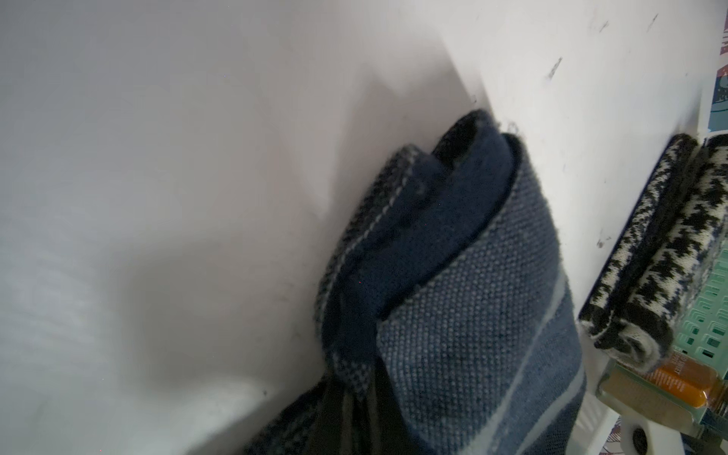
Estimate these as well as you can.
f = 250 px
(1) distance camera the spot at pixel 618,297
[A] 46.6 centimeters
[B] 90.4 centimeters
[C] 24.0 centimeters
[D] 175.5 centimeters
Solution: [C]
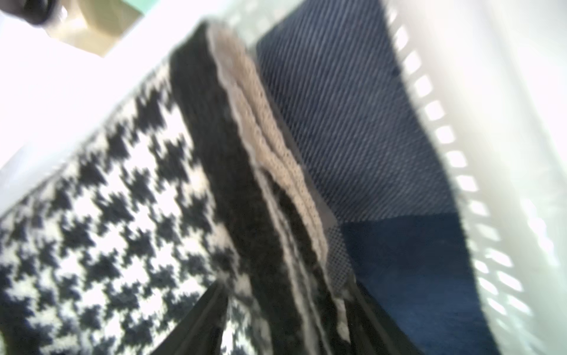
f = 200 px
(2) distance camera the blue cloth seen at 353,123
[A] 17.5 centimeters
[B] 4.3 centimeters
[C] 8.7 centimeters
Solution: [C]
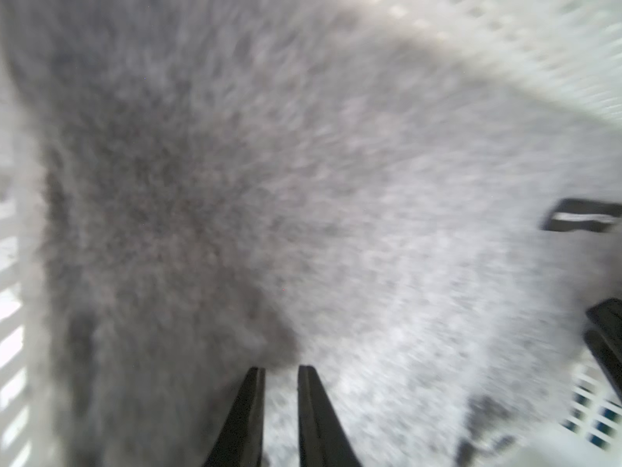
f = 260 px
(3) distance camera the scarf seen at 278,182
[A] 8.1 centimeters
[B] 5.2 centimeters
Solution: [A]
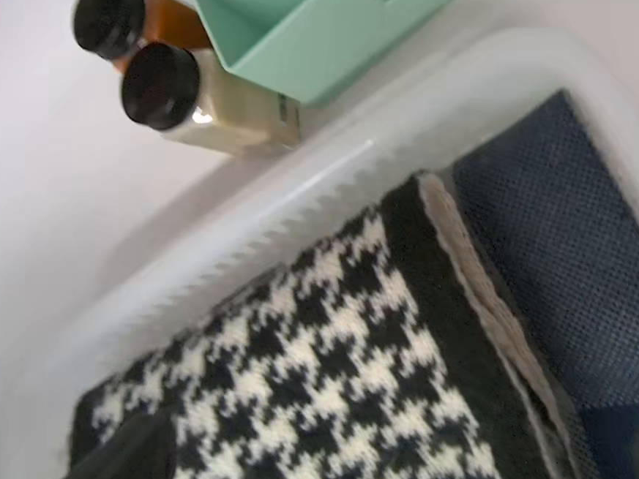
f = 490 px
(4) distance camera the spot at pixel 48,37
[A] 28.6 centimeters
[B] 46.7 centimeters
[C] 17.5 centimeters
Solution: [B]
